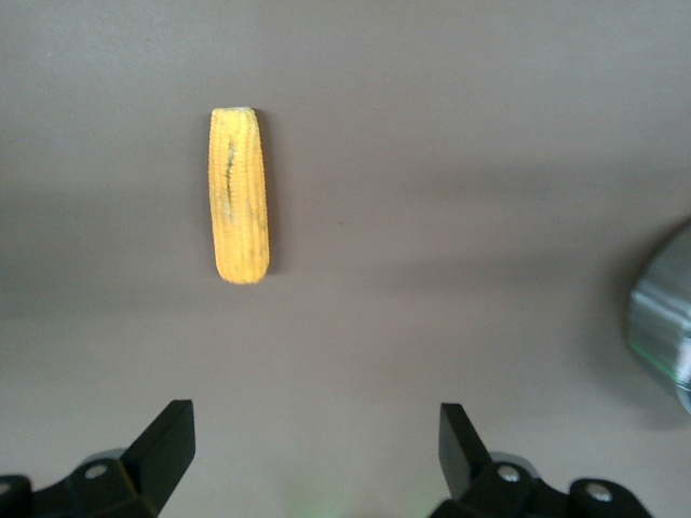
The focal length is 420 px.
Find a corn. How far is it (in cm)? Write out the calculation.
Pixel: (238, 196)
Endpoints: (232, 108), (243, 284)
Apparent size = √((243 − 232)² + (284 − 108)²) = 176 px
True size ≈ 15.2 cm
Depth = focal length × true size ÷ apparent size = 420 × 15.2 ÷ 176 = 36.3 cm
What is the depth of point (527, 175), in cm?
39.3
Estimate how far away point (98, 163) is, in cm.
38.5
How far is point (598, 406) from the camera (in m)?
0.496
